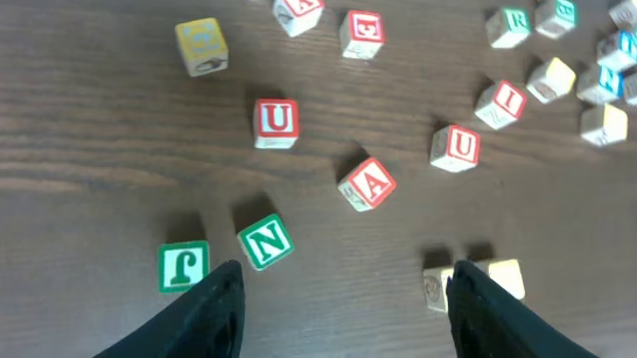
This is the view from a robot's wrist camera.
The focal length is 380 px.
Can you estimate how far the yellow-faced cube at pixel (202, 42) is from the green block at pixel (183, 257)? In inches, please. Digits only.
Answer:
6.1
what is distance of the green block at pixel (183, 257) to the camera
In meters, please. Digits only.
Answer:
0.240
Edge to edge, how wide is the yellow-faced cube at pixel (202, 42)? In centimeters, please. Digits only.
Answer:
3.2
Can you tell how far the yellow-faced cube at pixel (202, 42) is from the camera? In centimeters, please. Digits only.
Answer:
28.2
